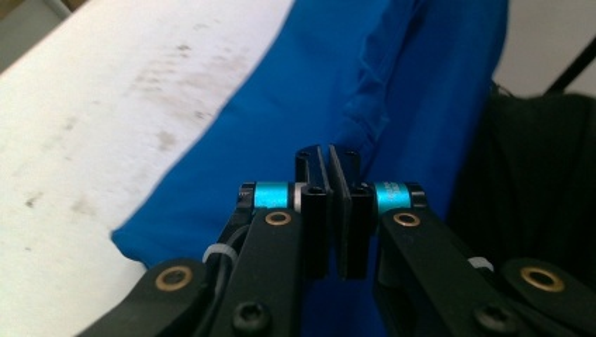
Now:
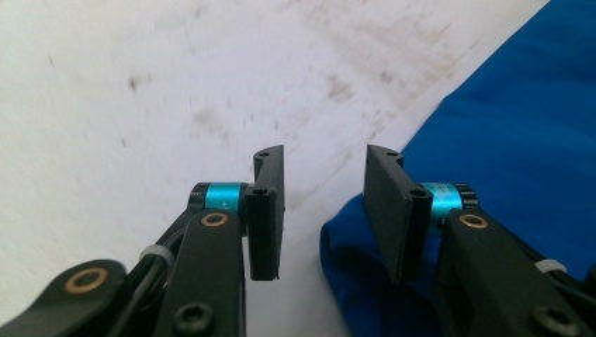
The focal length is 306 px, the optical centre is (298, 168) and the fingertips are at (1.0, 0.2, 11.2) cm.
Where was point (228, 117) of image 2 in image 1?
[93, 198]
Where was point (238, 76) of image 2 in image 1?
[98, 163]
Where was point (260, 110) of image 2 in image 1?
[114, 182]
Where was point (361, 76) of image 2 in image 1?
[182, 122]
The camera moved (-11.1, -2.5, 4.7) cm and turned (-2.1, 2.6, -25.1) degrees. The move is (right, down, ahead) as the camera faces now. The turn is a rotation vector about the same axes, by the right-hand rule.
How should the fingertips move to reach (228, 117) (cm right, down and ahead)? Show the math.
Same point in image 1: (93, 198)
Lens distortion: small
Corrected for the turn = (93, 198) rotated by (2.1, -2.6, 25.1) degrees = (81, 92)
Disparity in x = 81 - 228 = -147 px
Pixels from centre = 81 - 298 = -217 px
Depth = (focal length * move right - pixels from centre * move ahead) / disparity = (306 * (-11.1) - (-217) * 4.7) / (-147) = (-3396.6 - (-1019.9)) / (-147) = -2376.7 / (-147) = 16.2 cm
Right of the camera = (x - centre x) * depth / focal length = (228 - 298) * 16.2 / 306 = -3.7 cm
Down from the camera = (y - centre y) * depth / focal length = (117 - 168) * 16.2 / 306 = -2.7 cm
Offset = (right, down, depth) - fingertips = (-3.7, -2.7, 16.2) - (1.0, 0.2, 11.2) = (-4.7, -2.9, 5.0) cm
Is that point where the fingertips would close? no
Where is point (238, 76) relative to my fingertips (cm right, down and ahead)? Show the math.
Same point in image 1: (98, 163)
Lens distortion: small
Corrected for the turn = (98, 163) rotated by (2.1, -2.6, 25.1) degrees = (101, 61)
Disparity in x = 101 - 238 = -137 px
Pixels from centre = 101 - 298 = -197 px
Depth = (focal length * move right - pixels from centre * move ahead) / disparity = (306 * (-11.1) - (-197) * 4.7) / (-137) = (-3396.6 - (-925.9)) / (-137) = -2470.7 / (-137) = 18.0 cm
Right of the camera = (x - centre x) * depth / focal length = (238 - 298) * 18.0 / 306 = -3.5 cm
Down from the camera = (y - centre y) * depth / focal length = (76 - 168) * 18.0 / 306 = -5.4 cm
Offset = (right, down, depth) - fingertips = (-3.5, -5.4, 18.0) - (1.0, 0.2, 11.2) = (-4.5, -5.6, 6.8) cm
Is that point where the fingertips would close? no
